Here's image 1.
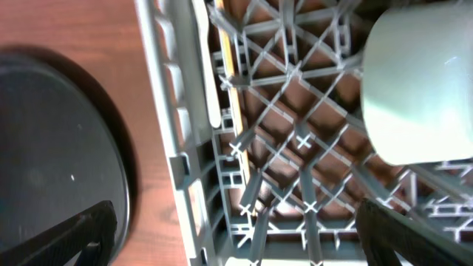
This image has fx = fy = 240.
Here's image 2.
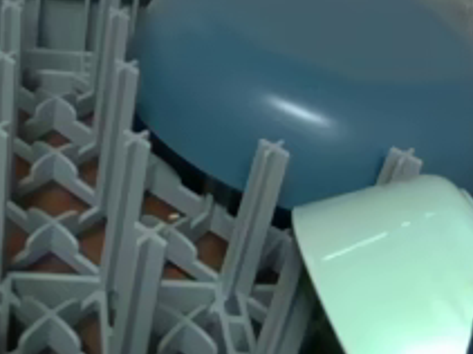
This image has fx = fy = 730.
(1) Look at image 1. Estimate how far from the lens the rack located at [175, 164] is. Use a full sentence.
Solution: The depth of the rack located at [175, 164] is 20.3 centimetres.
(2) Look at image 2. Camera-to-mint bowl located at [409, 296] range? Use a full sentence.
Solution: The distance between the lens and the mint bowl located at [409, 296] is 21.0 centimetres.
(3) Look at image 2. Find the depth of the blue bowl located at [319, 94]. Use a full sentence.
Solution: In camera coordinates, the blue bowl located at [319, 94] has a depth of 33.0 centimetres.
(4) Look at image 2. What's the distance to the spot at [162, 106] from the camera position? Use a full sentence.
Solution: The spot at [162, 106] lies at roughly 35.5 centimetres from the camera.
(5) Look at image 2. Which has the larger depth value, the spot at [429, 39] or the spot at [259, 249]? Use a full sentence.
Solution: Between the spot at [429, 39] and the spot at [259, 249], the one lying at greater depth is the spot at [429, 39].
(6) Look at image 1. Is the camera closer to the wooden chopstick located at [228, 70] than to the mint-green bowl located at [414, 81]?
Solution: No
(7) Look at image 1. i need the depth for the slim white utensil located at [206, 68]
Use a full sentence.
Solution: As far as I can tell, the slim white utensil located at [206, 68] is 25.8 centimetres from the camera.
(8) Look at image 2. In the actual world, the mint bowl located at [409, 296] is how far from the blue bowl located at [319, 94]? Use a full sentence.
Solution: Measured in 3D, the distance from the mint bowl located at [409, 296] to the blue bowl located at [319, 94] is 13.8 centimetres.
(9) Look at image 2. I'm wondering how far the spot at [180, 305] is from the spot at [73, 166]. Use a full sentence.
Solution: Between the spot at [73, 166] and the spot at [180, 305], the distance is 9.5 centimetres.
